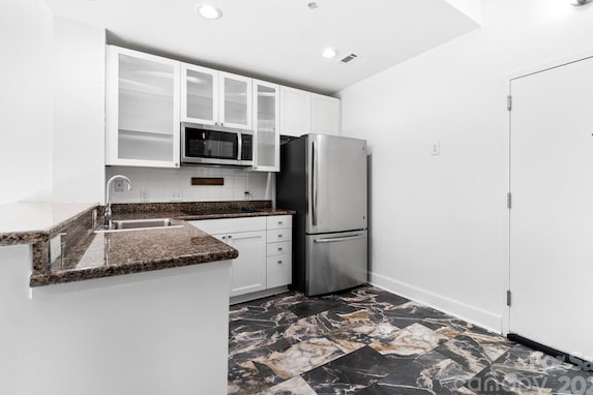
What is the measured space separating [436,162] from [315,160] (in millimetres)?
1127

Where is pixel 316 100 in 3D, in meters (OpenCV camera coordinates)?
(0.25, -1.19, 3.51)

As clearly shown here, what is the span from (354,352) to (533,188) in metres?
1.66

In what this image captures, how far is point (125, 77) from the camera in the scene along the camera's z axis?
2.53 m

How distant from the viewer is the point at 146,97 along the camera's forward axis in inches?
103

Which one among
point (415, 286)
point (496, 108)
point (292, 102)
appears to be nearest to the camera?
point (496, 108)

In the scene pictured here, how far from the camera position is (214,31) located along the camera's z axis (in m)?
2.37

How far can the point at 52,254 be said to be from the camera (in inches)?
35.5

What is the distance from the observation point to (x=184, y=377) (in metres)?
1.01

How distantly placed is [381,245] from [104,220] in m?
2.61

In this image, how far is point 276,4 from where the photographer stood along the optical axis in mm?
1994

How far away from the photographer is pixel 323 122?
3.58 m

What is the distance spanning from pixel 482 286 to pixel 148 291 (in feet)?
7.83

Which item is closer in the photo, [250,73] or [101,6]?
[101,6]

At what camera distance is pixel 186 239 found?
127 cm

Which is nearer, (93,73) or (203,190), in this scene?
(93,73)

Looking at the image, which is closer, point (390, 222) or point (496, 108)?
point (496, 108)

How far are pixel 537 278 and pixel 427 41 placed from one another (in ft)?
6.79

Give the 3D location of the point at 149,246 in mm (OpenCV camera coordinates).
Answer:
(-563, 188, 1130)

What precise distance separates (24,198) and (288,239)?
2.18 metres

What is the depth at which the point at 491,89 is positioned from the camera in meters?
2.17

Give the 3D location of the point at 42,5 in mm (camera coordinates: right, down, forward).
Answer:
(-1959, -1489, 2263)

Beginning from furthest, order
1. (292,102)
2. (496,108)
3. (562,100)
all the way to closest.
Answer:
(292,102) > (496,108) > (562,100)
